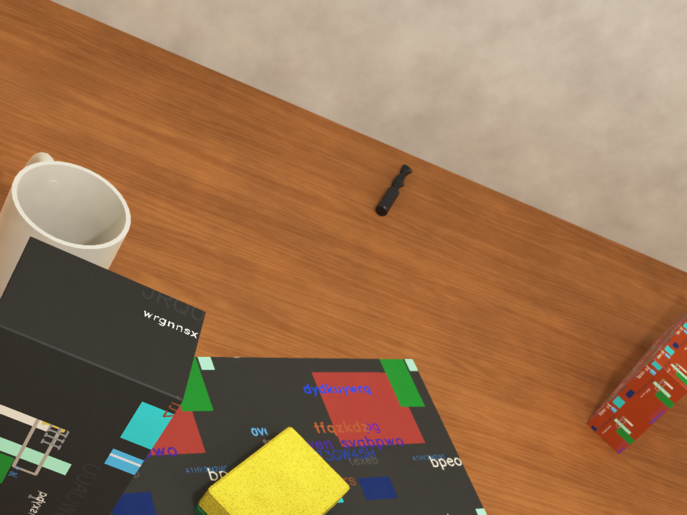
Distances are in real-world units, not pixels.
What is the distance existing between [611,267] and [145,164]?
0.512 metres

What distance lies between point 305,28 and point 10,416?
568 mm

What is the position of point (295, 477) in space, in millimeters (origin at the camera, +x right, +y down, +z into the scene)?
(-31, 141, 715)

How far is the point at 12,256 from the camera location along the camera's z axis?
0.674 metres

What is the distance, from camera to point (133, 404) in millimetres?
532

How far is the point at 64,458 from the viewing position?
22.08 inches

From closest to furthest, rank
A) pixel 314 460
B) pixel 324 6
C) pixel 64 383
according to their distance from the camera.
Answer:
pixel 64 383
pixel 314 460
pixel 324 6

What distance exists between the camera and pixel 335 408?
2.667 ft

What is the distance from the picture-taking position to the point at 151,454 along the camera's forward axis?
27.75 inches

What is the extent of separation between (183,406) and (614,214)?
0.594 metres

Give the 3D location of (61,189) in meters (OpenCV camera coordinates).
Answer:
(-0.183, -0.044, 0.721)

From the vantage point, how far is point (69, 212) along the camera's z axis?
2.409 ft

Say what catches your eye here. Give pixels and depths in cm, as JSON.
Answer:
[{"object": "sponge", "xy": [276, 482], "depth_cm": 70.4}]

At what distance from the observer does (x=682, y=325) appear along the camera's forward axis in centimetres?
95.1

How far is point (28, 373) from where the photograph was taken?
524mm

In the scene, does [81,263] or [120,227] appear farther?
[120,227]

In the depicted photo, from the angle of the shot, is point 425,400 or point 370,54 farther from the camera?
point 370,54

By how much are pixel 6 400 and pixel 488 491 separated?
41.4 cm
